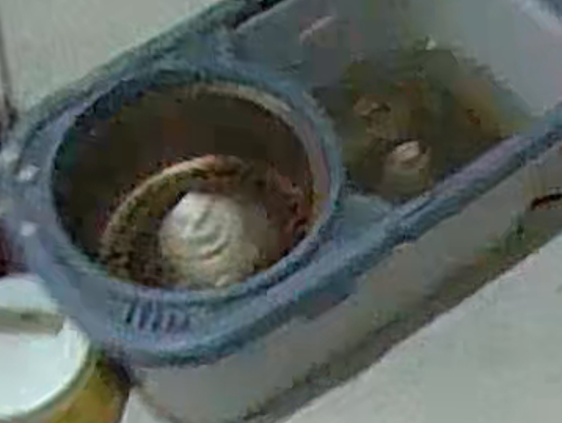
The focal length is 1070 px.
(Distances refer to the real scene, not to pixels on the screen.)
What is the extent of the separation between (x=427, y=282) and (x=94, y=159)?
29.9 cm

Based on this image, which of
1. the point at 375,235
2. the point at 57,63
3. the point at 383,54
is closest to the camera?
the point at 375,235

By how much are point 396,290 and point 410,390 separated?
0.297 ft

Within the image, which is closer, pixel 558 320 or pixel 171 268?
pixel 171 268

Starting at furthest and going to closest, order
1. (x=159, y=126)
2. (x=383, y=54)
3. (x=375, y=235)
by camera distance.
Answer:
1. (x=383, y=54)
2. (x=159, y=126)
3. (x=375, y=235)

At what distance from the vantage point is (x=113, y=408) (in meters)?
0.85

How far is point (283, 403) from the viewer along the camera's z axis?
0.85 meters

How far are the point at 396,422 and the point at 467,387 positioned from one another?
0.213 feet

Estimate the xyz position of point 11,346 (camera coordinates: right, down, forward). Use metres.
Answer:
(-0.194, 0.098, 0.779)

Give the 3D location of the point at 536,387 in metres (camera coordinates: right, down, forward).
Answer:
(0.206, 0.142, 0.847)

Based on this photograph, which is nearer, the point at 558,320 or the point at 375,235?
the point at 375,235

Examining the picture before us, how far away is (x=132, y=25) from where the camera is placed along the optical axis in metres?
1.12

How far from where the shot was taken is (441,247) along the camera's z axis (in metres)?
0.91

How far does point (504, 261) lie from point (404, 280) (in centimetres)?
9.2

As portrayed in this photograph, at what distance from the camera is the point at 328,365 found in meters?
0.86

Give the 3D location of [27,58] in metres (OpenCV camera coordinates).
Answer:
(-0.246, -0.147, 1.069)

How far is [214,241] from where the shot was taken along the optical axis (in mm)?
785

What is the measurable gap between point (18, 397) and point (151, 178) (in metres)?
0.18

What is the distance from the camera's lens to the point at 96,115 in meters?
0.79

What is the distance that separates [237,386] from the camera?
84.5 cm

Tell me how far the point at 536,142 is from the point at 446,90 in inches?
7.69

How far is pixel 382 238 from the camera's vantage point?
73.2 cm

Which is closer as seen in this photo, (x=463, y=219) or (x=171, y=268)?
(x=171, y=268)
